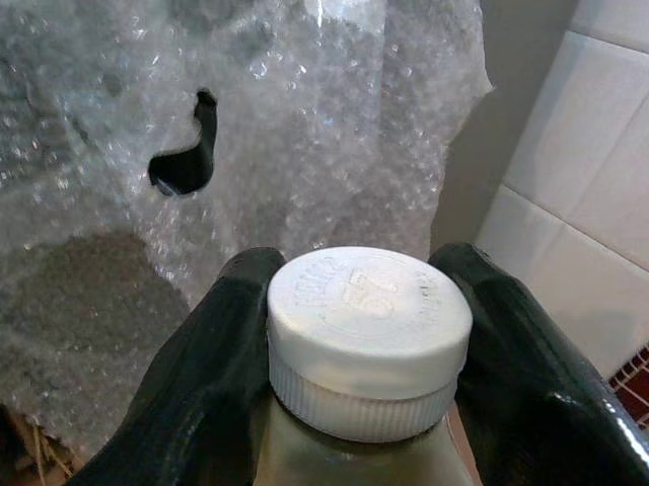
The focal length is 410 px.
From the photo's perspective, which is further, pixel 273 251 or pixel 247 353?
pixel 273 251

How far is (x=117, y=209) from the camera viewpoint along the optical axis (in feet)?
0.50

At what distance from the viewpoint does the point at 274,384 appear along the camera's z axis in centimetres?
7.1

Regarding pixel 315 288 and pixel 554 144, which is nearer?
pixel 315 288

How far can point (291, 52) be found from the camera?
155mm

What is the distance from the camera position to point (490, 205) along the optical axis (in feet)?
2.20

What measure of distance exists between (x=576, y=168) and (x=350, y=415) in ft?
1.97

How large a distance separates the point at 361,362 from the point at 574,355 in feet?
0.10

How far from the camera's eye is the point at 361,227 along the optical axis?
8.56 inches

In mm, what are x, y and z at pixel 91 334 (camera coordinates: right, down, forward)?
(-127, 54, 225)

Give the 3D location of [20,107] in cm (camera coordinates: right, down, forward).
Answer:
(-10.0, -4.3, 13.7)

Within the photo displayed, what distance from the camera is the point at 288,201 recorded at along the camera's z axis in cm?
18.2

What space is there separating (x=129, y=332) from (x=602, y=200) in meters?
0.57

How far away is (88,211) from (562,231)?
613 millimetres

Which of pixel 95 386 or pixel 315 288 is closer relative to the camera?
pixel 315 288

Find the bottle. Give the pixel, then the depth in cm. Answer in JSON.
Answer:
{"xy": [368, 343], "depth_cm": 6.2}

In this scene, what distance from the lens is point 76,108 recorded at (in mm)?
138

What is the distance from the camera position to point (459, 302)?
0.241ft
